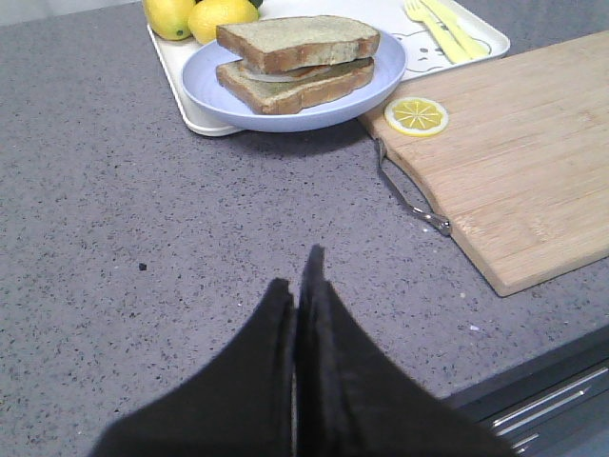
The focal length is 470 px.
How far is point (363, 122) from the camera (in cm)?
45.3
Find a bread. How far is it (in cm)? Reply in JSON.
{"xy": [280, 45], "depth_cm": 40.3}
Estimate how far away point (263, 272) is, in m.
0.35
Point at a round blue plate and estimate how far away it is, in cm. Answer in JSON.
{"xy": [202, 88], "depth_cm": 47.5}
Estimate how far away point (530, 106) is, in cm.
44.7
